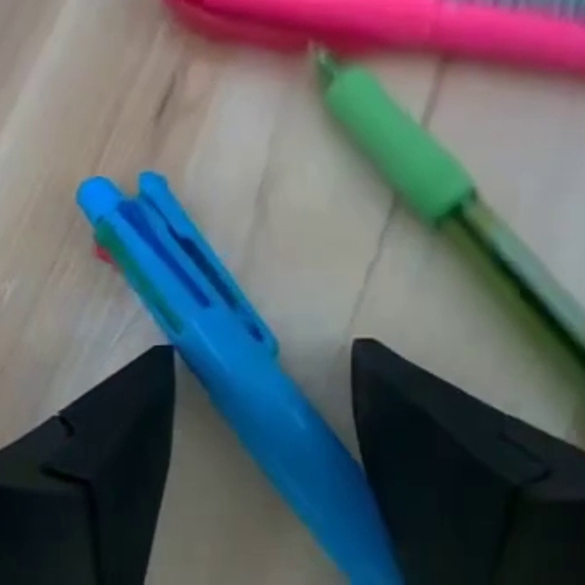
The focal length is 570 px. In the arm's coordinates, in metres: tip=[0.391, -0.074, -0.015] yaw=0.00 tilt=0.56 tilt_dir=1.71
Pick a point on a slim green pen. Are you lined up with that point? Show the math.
Slim green pen: pixel (474, 240)
Where the gripper would land: (266, 374)
Gap right in the image ≈ 0.036 m
Gap up in the image ≈ 0.022 m
Image right, in the arm's axes = (cos(yaw), sin(yaw)) = (cos(0.00), sin(0.00)) = (1.000, 0.000)
Image up, in the arm's axes = (-sin(yaw), cos(yaw)) = (0.000, 1.000)
Move = gap right * image right + gap up * image up = 0.036 * (1.000, 0.000) + 0.022 * (0.000, 1.000) = (0.036, 0.022) m
Goal = tip + move = (0.391, -0.074) + (0.036, 0.022) = (0.427, -0.052) m
Distance to move = sqrt(0.036^2 + 0.022^2) = 0.042 m
Lined up (within 0.02 m)? 0.042 >= 0.02, so no
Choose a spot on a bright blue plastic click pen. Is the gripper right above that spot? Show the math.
Bright blue plastic click pen: pixel (228, 348)
Where the gripper would land: (266, 374)
Gap right in the image ≈ -0.006 m
Gap up in the image ≈ 0.003 m
Image right, in the arm's axes = (cos(yaw), sin(yaw)) = (cos(0.00), sin(0.00)) = (1.000, 0.000)
Image up, in the arm's axes = (-sin(yaw), cos(yaw)) = (0.000, 1.000)
Move = gap right * image right + gap up * image up = -0.006 * (1.000, 0.000) + 0.003 * (0.000, 1.000) = (-0.006, 0.003) m
Goal = tip + move = (0.391, -0.074) + (-0.006, 0.003) = (0.385, -0.071) m
Distance to move = sqrt((-0.006)^2 + 0.003^2) = 0.007 m
Lined up (within 0.02 m)? 0.007 < 0.02, so yes
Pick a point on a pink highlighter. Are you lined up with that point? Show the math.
Pink highlighter: pixel (457, 30)
Where the gripper would land: (266, 374)
Gap right in the image ≈ 0.036 m
Gap up in the image ≈ 0.061 m
Image right, in the arm's axes = (cos(yaw), sin(yaw)) = (cos(0.00), sin(0.00)) = (1.000, 0.000)
Image up, in the arm's axes = (-sin(yaw), cos(yaw)) = (0.000, 1.000)
Move = gap right * image right + gap up * image up = 0.036 * (1.000, 0.000) + 0.061 * (0.000, 1.000) = (0.036, 0.061) m
Goal = tip + move = (0.391, -0.074) + (0.036, 0.061) = (0.427, -0.013) m
Distance to move = sqrt(0.036^2 + 0.061^2) = 0.071 m
Lined up (within 0.02 m)? 0.071 >= 0.02, so no
